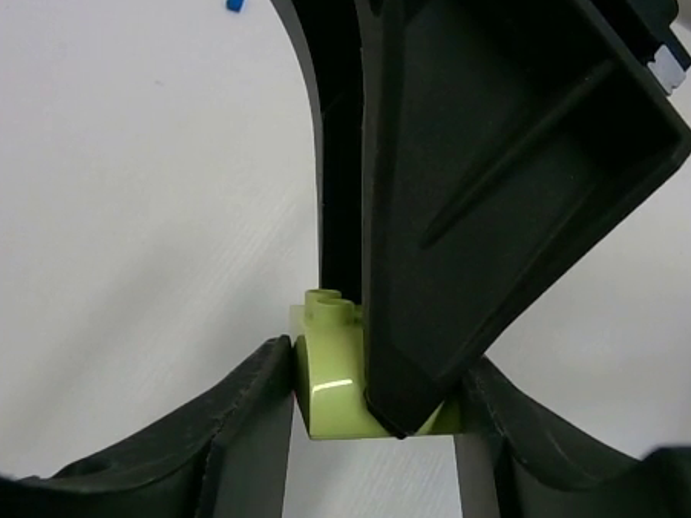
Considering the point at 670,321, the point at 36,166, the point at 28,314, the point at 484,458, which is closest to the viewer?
the point at 484,458

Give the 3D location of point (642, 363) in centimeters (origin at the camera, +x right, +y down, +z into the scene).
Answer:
(22.9, 8.1, 44.1)

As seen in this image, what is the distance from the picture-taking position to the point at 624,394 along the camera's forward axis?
1.407 ft

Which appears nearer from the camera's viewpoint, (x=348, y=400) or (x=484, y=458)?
(x=484, y=458)

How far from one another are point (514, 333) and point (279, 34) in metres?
0.303

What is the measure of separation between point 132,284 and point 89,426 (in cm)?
9.2

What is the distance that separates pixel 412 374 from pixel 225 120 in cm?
38.1

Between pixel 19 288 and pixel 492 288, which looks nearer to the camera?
pixel 492 288

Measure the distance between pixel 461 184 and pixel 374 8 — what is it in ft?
0.117

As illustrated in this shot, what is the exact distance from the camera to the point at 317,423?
12.2 cm

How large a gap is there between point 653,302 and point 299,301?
28.4 cm

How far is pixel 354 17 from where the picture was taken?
0.160m

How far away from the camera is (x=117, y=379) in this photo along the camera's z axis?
38.0 centimetres

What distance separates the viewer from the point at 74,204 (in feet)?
1.372

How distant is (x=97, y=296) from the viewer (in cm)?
39.7

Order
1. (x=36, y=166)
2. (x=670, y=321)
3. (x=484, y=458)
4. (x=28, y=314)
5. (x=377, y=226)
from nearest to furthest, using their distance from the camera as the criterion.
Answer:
(x=484, y=458) → (x=377, y=226) → (x=28, y=314) → (x=36, y=166) → (x=670, y=321)

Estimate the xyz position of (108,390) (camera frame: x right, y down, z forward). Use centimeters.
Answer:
(-14.4, 8.0, 37.7)

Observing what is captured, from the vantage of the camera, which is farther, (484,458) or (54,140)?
(54,140)

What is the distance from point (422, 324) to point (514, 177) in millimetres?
34

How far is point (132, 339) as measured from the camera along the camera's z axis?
390 millimetres

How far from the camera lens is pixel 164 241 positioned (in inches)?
16.47

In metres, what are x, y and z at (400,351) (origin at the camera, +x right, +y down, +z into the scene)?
(0.011, 0.018, 0.115)

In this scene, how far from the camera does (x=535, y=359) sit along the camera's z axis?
0.428m
